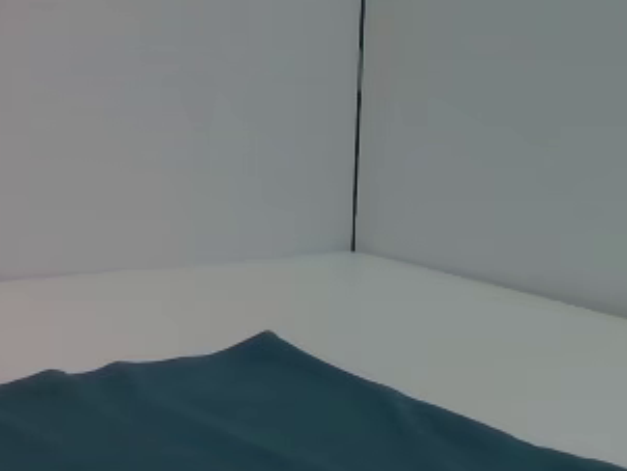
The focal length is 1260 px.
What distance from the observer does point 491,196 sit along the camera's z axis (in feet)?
3.751

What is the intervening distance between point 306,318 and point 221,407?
0.816 feet

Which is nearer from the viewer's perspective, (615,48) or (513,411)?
(513,411)

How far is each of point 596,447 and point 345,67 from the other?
24.98 inches

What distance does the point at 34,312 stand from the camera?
3.148 feet

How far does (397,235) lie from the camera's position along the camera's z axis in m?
1.241

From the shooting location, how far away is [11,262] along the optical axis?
1.063 meters

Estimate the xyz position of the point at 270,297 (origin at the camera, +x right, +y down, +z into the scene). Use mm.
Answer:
(-34, 51, 1047)

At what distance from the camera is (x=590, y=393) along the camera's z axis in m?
0.804

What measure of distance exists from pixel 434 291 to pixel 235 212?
0.214 meters

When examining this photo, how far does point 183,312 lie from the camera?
980 millimetres

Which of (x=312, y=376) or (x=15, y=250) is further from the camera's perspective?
(x=15, y=250)

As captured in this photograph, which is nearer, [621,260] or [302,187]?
[621,260]

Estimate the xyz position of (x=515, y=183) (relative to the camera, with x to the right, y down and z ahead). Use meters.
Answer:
(0.181, -0.046, 1.120)

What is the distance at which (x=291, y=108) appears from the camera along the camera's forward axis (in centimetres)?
121.5

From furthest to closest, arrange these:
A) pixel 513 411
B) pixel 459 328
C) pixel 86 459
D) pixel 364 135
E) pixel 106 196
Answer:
pixel 364 135 → pixel 106 196 → pixel 459 328 → pixel 513 411 → pixel 86 459

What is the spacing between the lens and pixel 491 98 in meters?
1.135

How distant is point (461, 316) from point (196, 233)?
28.4cm

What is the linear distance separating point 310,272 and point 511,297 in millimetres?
187

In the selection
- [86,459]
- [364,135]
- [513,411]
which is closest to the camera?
[86,459]

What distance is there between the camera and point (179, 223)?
1.156 meters

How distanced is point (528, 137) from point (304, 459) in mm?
531

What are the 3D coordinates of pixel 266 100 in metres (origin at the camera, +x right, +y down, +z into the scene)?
(-0.044, -0.128, 1.196)
